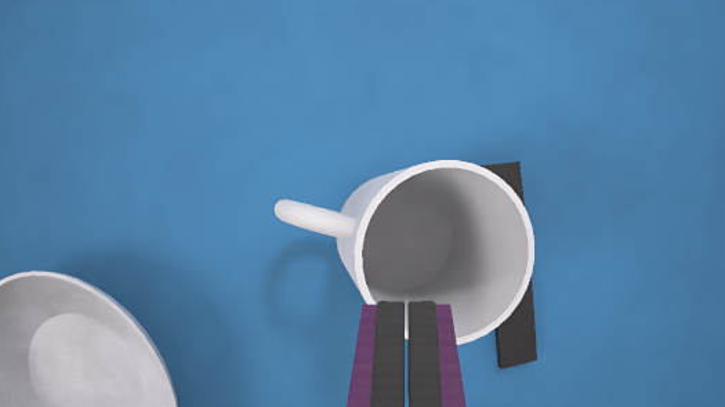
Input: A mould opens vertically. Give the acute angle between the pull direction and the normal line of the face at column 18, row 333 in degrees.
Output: About 37°
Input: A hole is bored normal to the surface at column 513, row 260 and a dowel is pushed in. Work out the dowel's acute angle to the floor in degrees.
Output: About 0°
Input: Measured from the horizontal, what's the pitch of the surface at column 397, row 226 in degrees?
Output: About 0°
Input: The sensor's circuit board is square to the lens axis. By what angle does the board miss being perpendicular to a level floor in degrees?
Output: About 83°
